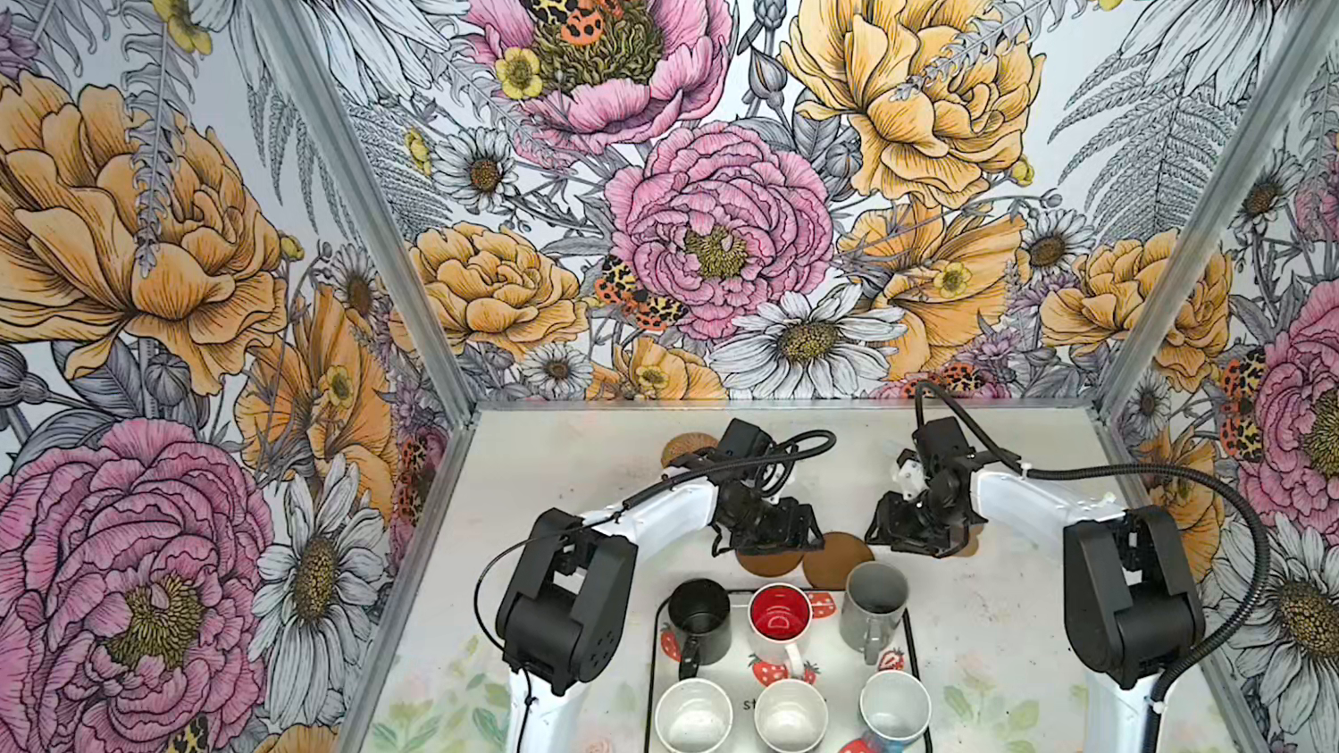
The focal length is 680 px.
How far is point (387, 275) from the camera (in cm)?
103.1
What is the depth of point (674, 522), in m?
0.68
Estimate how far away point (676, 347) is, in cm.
119.2
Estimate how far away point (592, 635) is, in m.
0.56
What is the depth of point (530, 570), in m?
0.57
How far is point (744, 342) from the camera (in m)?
1.18
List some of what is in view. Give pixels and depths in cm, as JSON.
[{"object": "red interior white mug", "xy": [779, 614], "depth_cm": 94.9}, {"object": "black mug", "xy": [699, 611], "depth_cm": 93.3}, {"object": "white strawberry print tray", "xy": [838, 670], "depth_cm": 92.9}, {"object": "grey mug", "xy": [870, 614], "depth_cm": 84.1}]
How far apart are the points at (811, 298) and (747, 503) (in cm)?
42.9
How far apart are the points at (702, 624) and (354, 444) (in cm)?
55.2
